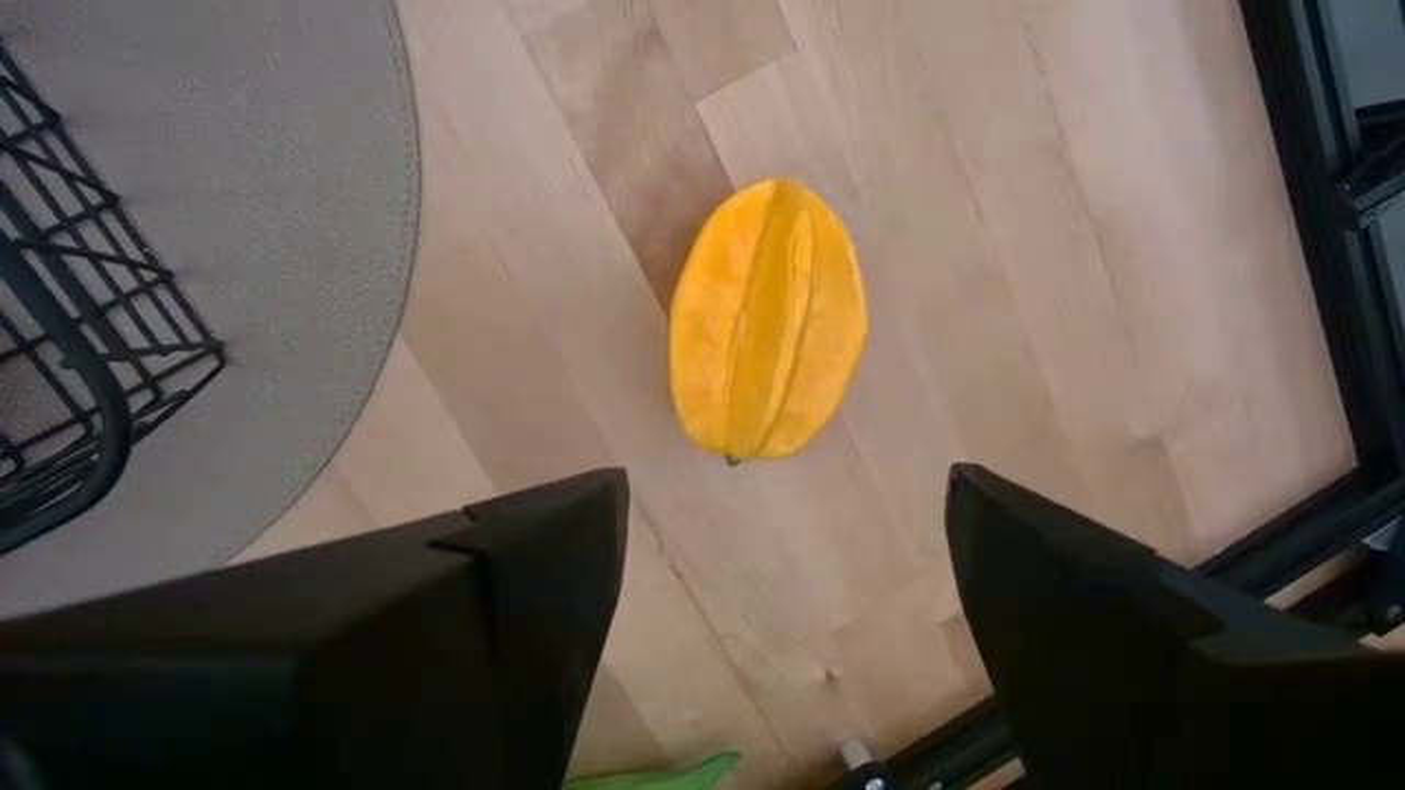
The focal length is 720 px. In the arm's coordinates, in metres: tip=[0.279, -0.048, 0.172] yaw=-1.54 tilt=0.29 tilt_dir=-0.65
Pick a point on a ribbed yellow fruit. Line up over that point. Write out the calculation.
Ribbed yellow fruit: pixel (769, 314)
Where the gripper would land: (642, 380)
Gap right in the picture ≈ 0.037 m
Gap up in the picture ≈ 0.028 m
Picture right, in the arm's axes = (cos(yaw), sin(yaw)) = (cos(-1.54), sin(-1.54)) = (0.031, -1.000)
Picture up, in the arm's axes = (-sin(yaw), cos(yaw)) = (1.000, 0.031)
Move = gap right · picture right + gap up · picture up = 0.037 · (0.031, -1.000) + 0.028 · (1.000, 0.031) = (0.029, -0.036) m
Target = tip + move = (0.279, -0.048) + (0.029, -0.036) = (0.308, -0.084) m
Distance to move = √(0.029² + (-0.036)²) = 0.046 m
Lined up to begin with (within 0.02 m)? 0.046 ≥ 0.02, so no
